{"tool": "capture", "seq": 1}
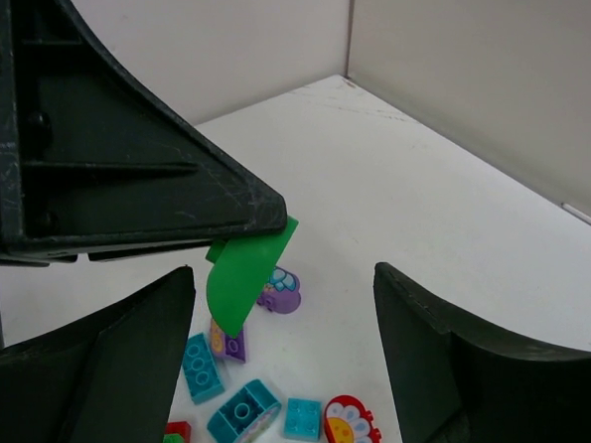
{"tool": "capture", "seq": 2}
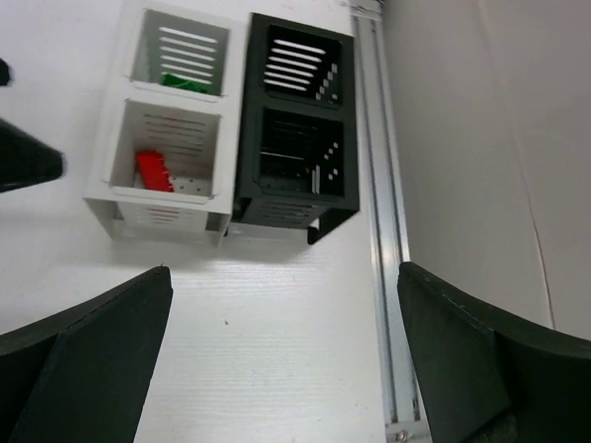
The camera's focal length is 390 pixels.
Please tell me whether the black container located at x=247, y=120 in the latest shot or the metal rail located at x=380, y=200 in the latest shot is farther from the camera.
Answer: metal rail
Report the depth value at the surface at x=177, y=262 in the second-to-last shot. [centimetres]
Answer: 51.3
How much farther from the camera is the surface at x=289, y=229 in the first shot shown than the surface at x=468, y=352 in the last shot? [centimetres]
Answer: 5.3
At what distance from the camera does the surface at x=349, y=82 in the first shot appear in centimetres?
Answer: 82.2
